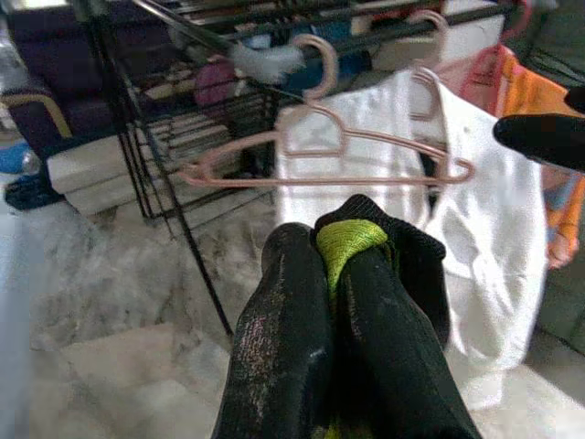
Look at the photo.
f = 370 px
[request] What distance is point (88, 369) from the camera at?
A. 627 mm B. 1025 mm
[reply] B
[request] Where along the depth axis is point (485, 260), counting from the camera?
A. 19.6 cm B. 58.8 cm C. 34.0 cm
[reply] B
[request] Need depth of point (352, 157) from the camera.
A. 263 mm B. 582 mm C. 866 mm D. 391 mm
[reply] B
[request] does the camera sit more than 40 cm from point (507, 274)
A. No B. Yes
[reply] B
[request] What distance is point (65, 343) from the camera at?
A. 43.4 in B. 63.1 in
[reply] A
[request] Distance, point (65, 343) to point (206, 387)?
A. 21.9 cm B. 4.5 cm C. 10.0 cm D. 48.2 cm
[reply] D
